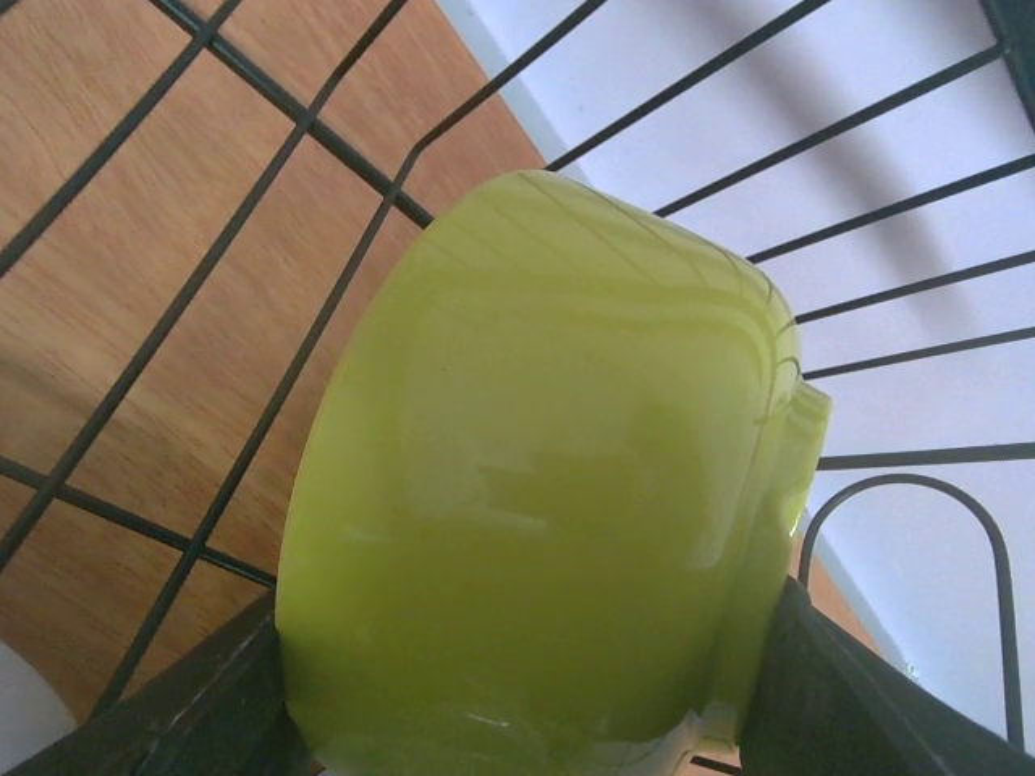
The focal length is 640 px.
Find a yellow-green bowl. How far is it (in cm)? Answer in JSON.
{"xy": [550, 485], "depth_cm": 7.4}
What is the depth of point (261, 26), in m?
0.169
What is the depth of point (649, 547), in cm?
7.6
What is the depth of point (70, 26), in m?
0.138
